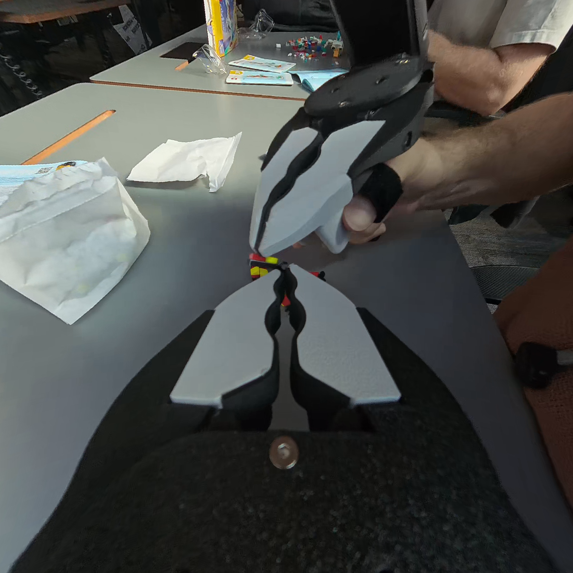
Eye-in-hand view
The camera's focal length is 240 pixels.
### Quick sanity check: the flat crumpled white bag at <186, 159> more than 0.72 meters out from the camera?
no

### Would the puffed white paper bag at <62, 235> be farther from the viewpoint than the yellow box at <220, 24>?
no

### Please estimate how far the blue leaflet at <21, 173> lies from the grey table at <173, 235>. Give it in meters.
0.259

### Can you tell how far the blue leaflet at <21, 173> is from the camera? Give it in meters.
0.328

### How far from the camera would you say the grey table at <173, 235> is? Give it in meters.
0.272

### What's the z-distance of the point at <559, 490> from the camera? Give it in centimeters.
14.8

